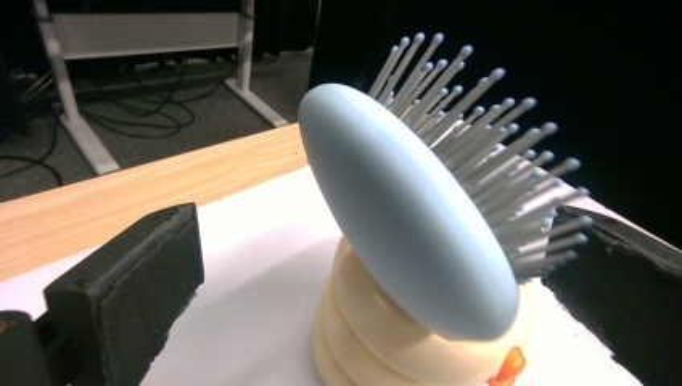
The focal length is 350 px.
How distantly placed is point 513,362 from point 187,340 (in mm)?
179

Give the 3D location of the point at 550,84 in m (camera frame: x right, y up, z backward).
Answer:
(0.457, 0.233, -0.746)

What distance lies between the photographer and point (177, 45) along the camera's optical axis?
57.14 inches

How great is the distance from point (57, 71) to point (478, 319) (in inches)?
59.87

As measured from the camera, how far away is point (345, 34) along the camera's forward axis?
54.79 inches

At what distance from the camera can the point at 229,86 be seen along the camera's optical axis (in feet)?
5.804

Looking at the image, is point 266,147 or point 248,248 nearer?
point 248,248

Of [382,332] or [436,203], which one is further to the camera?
[382,332]

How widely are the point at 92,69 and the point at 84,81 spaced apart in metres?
0.064

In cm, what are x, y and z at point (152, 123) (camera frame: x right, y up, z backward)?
(-76.9, 28.4, -142.3)

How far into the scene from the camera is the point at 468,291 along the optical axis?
6.8 centimetres

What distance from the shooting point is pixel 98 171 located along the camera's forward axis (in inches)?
44.64

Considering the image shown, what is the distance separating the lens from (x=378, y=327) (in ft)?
0.480

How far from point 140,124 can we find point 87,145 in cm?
23.8

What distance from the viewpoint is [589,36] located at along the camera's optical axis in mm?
676

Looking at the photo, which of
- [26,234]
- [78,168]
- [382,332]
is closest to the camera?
[382,332]

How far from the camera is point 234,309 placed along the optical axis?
23.3cm
